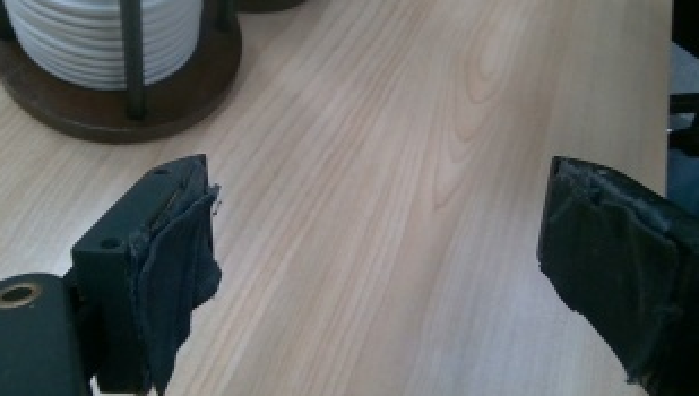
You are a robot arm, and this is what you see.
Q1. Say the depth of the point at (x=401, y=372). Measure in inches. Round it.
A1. 8 inches

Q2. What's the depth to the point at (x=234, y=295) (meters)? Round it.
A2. 0.19 meters

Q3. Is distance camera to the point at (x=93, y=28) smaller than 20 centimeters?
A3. yes

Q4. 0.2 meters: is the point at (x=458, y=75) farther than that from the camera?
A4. yes

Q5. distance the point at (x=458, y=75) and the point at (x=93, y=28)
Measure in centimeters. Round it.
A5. 19 centimeters

